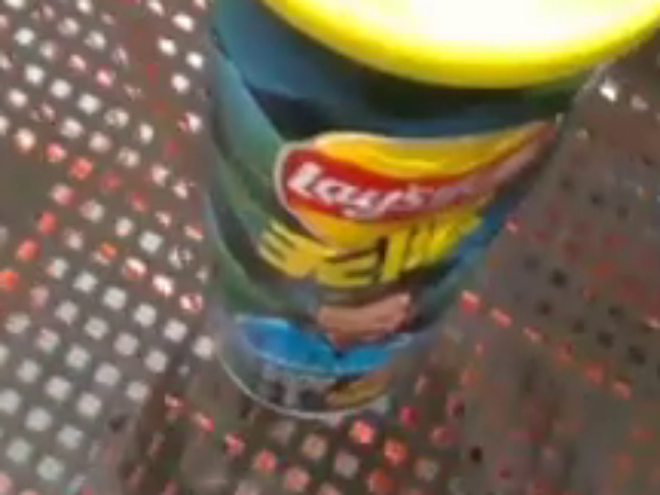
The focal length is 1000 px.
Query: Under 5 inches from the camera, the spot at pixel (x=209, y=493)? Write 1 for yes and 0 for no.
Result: 0
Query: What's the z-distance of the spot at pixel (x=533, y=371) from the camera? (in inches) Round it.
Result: The camera is 13 inches from the spot at pixel (x=533, y=371).
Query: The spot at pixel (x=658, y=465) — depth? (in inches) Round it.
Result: It's roughly 13 inches from the lens.
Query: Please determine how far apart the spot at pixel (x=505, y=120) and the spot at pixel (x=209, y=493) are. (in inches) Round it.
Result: I'd say 8 inches.
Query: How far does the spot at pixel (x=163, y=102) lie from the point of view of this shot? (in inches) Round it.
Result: Roughly 14 inches.
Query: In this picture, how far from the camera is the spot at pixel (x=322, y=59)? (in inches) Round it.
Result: The camera is 6 inches from the spot at pixel (x=322, y=59).
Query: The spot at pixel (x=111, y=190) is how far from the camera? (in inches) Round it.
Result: Depth: 13 inches.
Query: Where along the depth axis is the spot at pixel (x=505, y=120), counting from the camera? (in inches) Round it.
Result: Looks like 6 inches.
